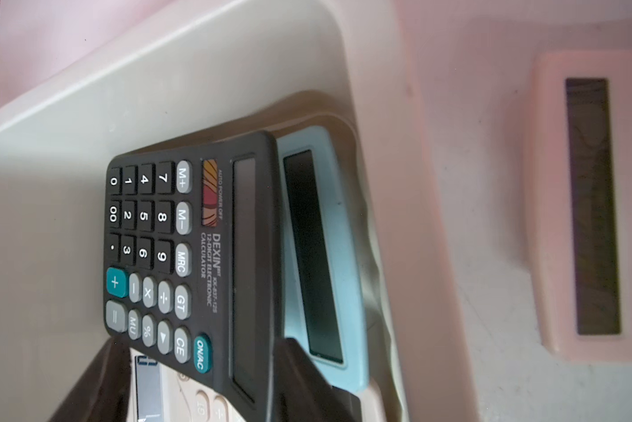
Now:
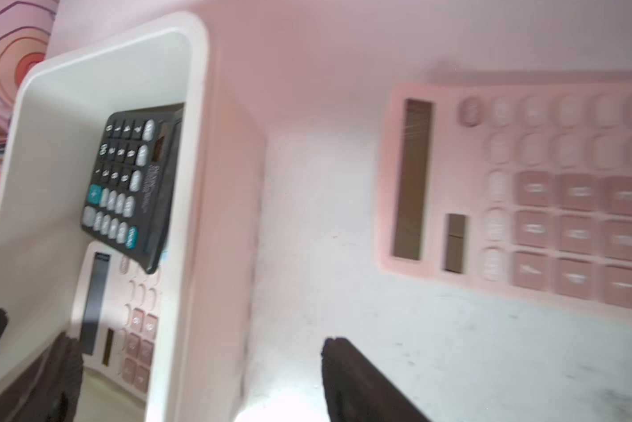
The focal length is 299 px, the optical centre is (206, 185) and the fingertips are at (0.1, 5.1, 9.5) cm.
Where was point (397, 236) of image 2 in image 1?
[579, 299]
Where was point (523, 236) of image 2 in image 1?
out of view
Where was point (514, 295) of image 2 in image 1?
out of view
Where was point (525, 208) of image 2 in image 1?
out of view
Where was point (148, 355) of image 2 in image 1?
out of view
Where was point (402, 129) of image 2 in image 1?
[566, 127]
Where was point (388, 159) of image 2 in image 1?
[551, 178]
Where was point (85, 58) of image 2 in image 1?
[60, 97]
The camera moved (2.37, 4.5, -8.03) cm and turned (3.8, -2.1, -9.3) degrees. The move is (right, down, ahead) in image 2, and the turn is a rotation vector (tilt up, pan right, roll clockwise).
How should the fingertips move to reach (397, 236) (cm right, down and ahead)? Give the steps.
Same point in image 1: (579, 299)
Lens distortion: small
Corrected for the turn = (579, 299) rotated by (-3.8, 2.1, 9.3) degrees = (595, 394)
Shift in x = 595 - 397 = 198 px
Pixels from centre = 595 - 206 = 389 px
Depth = (focal length × move right - pixels from centre × move ahead) / shift = (299 × 2.37 - 389 × (-8.03)) / 198 = (708.63 - (-3123.67)) / 198 = 3832.3 / 198 = 19.4 cm
Right of the camera ≈ 12.5 cm
Down from the camera ≈ 3.1 cm
Offset = (right, down, depth) - fingertips = (12.5, 3.1, 19.4) - (0.1, 5.1, 9.5) = (12.4, -2.0, 9.9) cm
Between the fingers? no
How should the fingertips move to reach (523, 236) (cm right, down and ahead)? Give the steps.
Same point in image 1: out of view, so can't triangulate
Estimated depth ≈ 17.2 cm
Right of the camera ≈ 18.3 cm
Down from the camera ≈ 2.7 cm
Offset = (right, down, depth) - fingertips = (18.3, 2.7, 17.2) - (0.1, 5.1, 9.5) = (18.2, -2.4, 7.7) cm
Between the fingers? no
